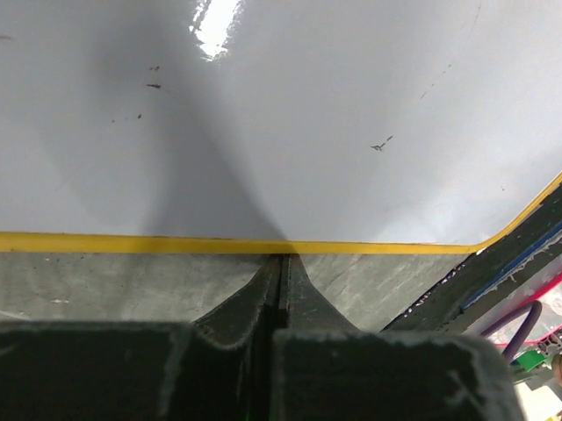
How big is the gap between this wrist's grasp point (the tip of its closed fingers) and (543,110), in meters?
0.12

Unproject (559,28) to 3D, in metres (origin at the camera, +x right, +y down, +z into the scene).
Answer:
(0.094, -0.062, 0.123)

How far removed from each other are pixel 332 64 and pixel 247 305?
0.07m

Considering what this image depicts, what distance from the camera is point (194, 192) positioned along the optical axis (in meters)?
0.11

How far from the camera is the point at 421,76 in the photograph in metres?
0.12

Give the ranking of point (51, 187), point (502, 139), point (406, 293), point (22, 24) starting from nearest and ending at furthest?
1. point (22, 24)
2. point (51, 187)
3. point (502, 139)
4. point (406, 293)

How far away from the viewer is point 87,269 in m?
0.12

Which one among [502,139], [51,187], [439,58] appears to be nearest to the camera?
[51,187]

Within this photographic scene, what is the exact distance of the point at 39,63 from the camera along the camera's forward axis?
0.07m

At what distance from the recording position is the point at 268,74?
0.313ft

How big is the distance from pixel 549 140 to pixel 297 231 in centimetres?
13.0

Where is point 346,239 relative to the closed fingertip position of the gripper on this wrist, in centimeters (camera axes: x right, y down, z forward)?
(2.7, -0.6, 1.1)

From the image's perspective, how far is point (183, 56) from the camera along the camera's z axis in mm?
84

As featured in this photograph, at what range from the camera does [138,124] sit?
0.297 feet

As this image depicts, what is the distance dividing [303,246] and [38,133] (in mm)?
97

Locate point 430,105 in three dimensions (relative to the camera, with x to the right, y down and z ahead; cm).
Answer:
(5.1, -3.5, 12.5)

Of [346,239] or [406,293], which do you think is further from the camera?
[406,293]

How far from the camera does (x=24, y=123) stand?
0.08 metres

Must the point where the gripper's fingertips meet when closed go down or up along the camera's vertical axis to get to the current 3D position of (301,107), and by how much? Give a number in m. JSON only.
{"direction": "up", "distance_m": 0.047}

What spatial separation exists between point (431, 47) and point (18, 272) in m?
0.13

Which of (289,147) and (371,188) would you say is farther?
(371,188)

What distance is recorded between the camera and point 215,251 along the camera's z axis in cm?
13.1

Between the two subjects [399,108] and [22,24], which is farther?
[399,108]

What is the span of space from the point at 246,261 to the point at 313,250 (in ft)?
0.10

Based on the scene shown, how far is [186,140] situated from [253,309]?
0.05 metres

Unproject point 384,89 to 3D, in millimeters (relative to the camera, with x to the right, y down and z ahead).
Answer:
(31, -37, 113)

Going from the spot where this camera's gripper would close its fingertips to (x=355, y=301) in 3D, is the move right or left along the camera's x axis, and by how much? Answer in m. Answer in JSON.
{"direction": "right", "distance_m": 0.041}
